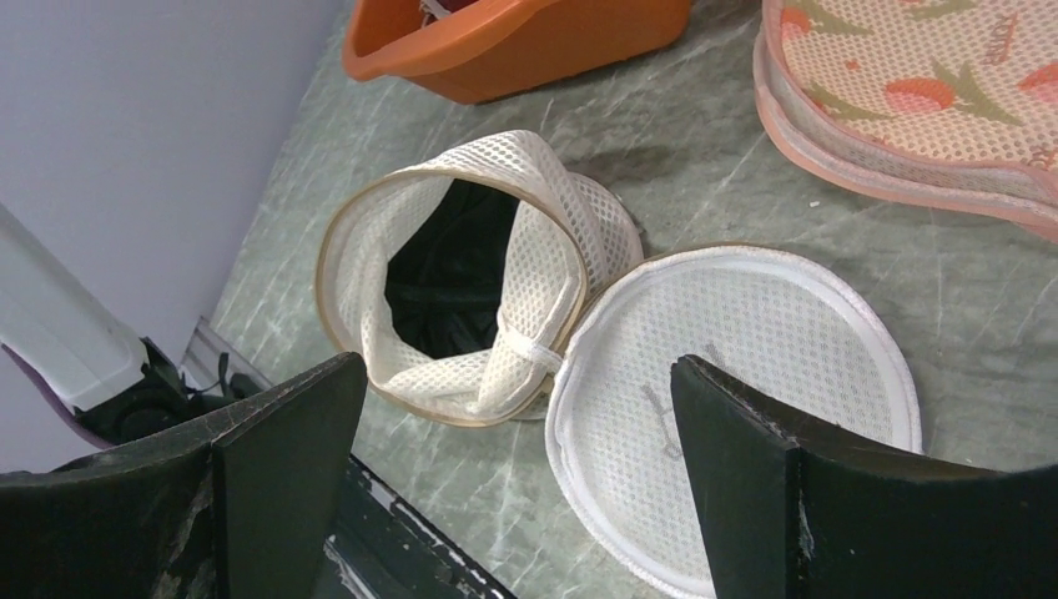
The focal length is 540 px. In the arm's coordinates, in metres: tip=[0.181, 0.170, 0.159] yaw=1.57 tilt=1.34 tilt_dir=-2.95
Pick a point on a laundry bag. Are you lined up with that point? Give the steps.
Laundry bag: pixel (908, 86)
Where the gripper would land if lowered straight down: (732, 431)
Gap right in the image ≈ 0.106 m
Gap up in the image ≈ 0.131 m
Image right, in the arm's axes = (cos(yaw), sin(yaw)) = (cos(1.57), sin(1.57)) = (0.001, 1.000)
Image up, in the arm's axes = (-sin(yaw), cos(yaw)) = (-1.000, 0.001)
Move = gap right × image right + gap up × image up = 0.106 × (0.001, 1.000) + 0.131 × (-1.000, 0.001) = (-0.131, 0.106) m
Goal = tip + move = (0.181, 0.170) + (-0.131, 0.106) = (0.050, 0.276) m
Length of the move = √((-0.131)² + 0.106²) = 0.169 m
Lined up (within 0.02 m)? 0.169 ≥ 0.02, so no
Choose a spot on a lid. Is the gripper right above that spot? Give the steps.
Lid: pixel (740, 305)
Where the gripper would land if lowered straight down: (732, 431)
Gap right in the image ≈ 0.019 m
Gap up in the image ≈ 0.054 m
Image right, in the arm's axes = (cos(yaw), sin(yaw)) = (cos(1.57), sin(1.57)) = (0.001, 1.000)
Image up, in the arm's axes = (-sin(yaw), cos(yaw)) = (-1.000, 0.001)
Move = gap right × image right + gap up × image up = 0.019 × (0.001, 1.000) + 0.054 × (-1.000, 0.001) = (-0.054, 0.019) m
Goal = tip + move = (0.181, 0.170) + (-0.054, 0.019) = (0.127, 0.189) m
Length of the move = √((-0.054)² + 0.019²) = 0.057 m
Lined up (within 0.02 m)? 0.057 ≥ 0.02, so no
